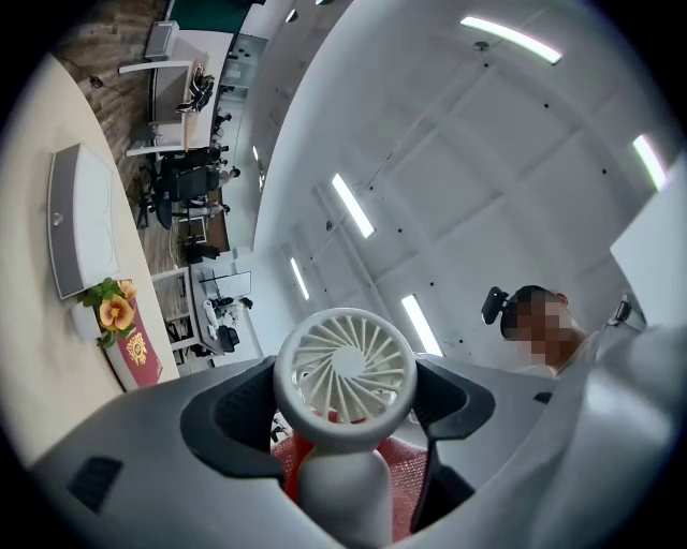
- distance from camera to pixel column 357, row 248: 363 centimetres.
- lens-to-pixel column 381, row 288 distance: 339 centimetres.
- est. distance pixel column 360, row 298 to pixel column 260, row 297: 310 centimetres.
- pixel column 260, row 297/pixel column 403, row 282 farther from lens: Pixel column 260, row 297.
